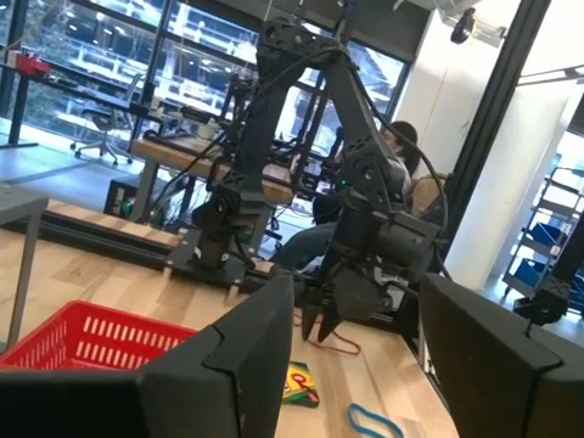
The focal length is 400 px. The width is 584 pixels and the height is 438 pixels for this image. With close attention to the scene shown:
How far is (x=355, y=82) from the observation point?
524 mm

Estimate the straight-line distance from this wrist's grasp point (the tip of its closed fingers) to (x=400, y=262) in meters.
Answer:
0.38

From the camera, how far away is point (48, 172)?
366.8cm

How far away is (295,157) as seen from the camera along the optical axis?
97.22 inches

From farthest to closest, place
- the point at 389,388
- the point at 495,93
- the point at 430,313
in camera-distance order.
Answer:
the point at 495,93, the point at 389,388, the point at 430,313

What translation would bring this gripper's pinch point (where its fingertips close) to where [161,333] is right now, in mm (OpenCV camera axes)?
(-148, 94, 292)

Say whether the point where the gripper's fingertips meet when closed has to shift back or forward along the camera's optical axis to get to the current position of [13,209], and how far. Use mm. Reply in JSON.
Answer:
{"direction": "forward", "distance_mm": 205}

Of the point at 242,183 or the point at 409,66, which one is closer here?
the point at 242,183

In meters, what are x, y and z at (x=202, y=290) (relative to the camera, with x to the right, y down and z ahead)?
(-0.138, 0.112, 0.631)

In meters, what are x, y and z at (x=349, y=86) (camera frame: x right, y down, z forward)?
(0.078, -0.175, 0.520)

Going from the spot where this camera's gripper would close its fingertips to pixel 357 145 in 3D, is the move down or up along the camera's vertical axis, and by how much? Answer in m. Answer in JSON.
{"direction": "up", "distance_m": 0.116}

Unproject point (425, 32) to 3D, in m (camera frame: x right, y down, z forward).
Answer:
(1.407, -1.967, 4.038)

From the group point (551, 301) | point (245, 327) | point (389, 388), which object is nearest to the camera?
point (245, 327)

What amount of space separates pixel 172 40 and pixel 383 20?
2206mm

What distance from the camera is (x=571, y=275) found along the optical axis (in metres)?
0.65

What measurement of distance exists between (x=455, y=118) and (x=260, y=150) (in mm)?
3991

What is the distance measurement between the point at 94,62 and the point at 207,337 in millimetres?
4568

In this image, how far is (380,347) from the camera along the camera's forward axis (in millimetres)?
620

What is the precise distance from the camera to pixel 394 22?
4182 millimetres

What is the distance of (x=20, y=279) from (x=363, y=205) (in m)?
0.36

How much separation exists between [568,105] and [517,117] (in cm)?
55.5

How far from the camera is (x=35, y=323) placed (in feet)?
1.43

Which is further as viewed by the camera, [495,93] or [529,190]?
[529,190]

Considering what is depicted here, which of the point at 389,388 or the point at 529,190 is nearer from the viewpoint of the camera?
the point at 389,388

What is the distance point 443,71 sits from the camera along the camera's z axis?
4.03 metres

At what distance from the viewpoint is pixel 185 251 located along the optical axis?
69.1 centimetres

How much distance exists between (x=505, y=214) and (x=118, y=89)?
13.024 feet
